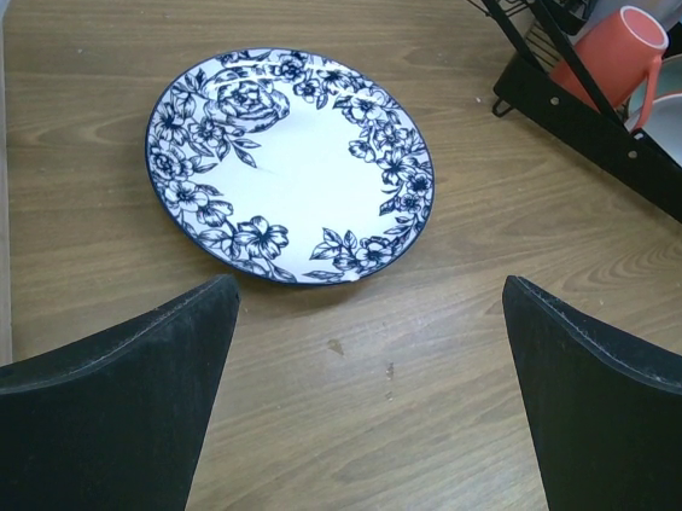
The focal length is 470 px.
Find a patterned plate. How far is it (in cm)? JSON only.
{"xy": [287, 163], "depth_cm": 36.5}
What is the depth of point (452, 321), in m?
0.38
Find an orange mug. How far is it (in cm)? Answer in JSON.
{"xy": [621, 52], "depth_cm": 44.5}
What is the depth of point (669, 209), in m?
0.49
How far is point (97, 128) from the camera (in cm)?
35.0
